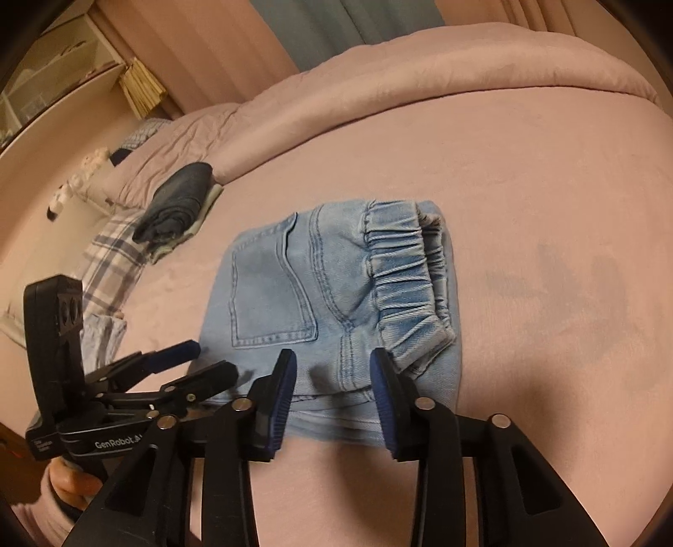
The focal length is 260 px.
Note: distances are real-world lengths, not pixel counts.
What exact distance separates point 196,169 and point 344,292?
617 millimetres

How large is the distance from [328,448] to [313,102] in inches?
22.14

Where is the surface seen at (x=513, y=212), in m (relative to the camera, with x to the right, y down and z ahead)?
(0.141, -0.059, 0.166)

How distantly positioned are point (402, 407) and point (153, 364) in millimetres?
236

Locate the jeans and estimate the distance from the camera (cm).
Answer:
(302, 294), 17.4 cm

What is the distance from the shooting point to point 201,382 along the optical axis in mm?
158

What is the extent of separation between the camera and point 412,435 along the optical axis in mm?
68

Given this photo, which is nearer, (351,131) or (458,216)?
(458,216)

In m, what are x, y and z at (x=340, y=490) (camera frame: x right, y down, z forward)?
(0.003, 0.118, 0.117)

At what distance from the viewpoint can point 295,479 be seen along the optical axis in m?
0.132

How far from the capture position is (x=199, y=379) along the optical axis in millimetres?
158

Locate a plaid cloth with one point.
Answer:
[109,261]

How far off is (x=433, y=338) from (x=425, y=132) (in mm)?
312

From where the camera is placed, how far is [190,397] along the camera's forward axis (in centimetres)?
14.8

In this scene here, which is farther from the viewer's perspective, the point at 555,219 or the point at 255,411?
the point at 555,219

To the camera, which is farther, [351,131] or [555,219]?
[351,131]

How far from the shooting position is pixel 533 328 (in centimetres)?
11.8

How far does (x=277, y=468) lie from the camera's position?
0.141 m

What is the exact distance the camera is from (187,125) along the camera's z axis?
838mm
